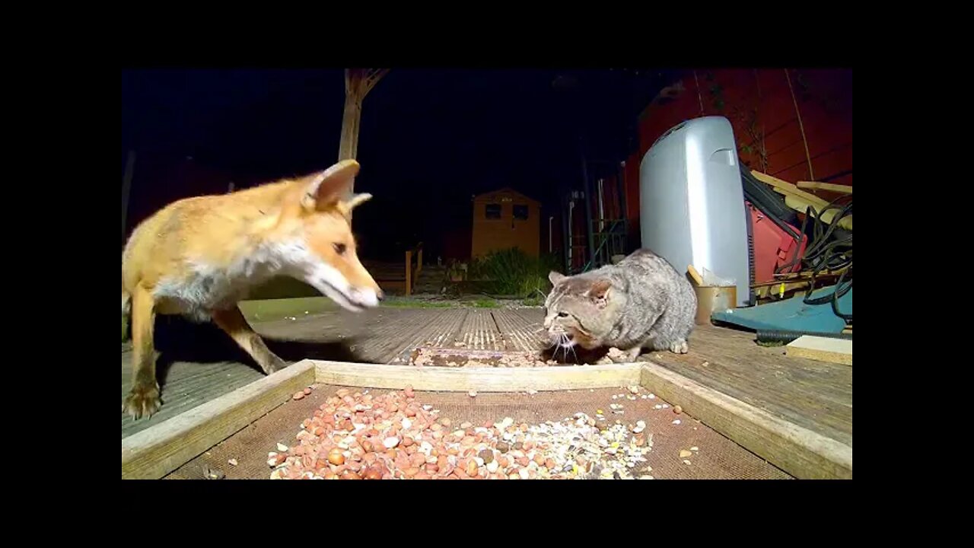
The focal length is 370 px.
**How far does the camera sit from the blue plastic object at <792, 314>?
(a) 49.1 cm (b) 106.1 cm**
b

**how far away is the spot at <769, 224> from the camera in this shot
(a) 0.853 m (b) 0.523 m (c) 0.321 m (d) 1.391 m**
d

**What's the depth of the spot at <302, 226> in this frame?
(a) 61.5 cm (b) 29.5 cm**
a

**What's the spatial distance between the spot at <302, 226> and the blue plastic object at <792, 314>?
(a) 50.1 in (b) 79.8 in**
a

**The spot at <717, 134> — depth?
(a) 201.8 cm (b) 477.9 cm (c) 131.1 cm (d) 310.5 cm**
c

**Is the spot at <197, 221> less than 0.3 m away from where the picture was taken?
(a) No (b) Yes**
a

